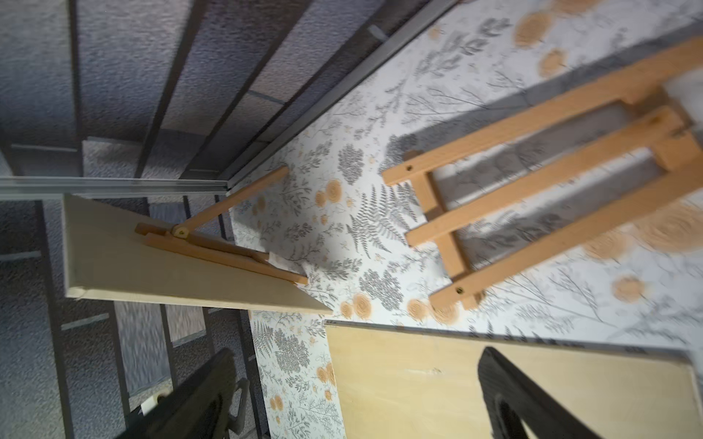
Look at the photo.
Compared with the spot at pixel [294, 30], is the spot at pixel [607, 333] farther from the camera? Format: JSON
Answer: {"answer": false}
What is the range offset of the spot at pixel [399, 381] behind the spot at pixel [550, 265], in inches? Format: JSON
Answer: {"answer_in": 5.0}
Which is nearer in depth, the spot at pixel [191, 371] or the spot at pixel [145, 145]? Format: JSON
Answer: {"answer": "spot at pixel [145, 145]"}
How far from the camera would you say the spot at pixel [84, 363] is, in inches? Format: JSON
Answer: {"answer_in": 20.3}
Compute the norm of the vector from the spot at pixel [294, 30] to the spot at pixel [399, 381]. In inches, please. Format: JSON
Answer: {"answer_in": 19.4}
Let me check the distance from the spot at pixel [145, 145] to the spot at pixel [550, 265]. In inches, please. Format: JSON
Answer: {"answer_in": 27.7}
